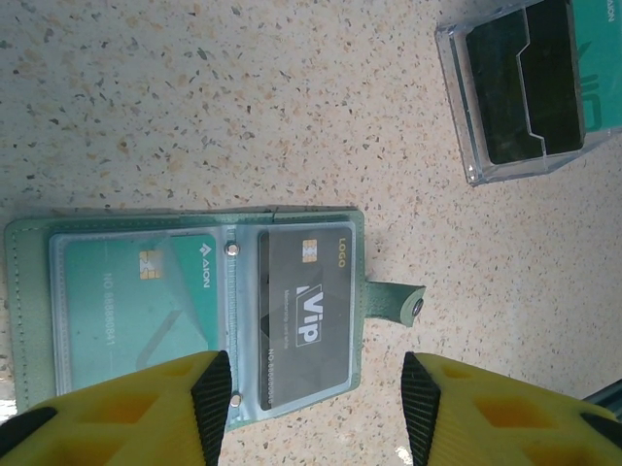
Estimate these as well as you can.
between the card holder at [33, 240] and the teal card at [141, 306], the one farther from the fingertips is the card holder.
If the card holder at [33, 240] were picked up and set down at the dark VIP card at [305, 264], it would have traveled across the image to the right.
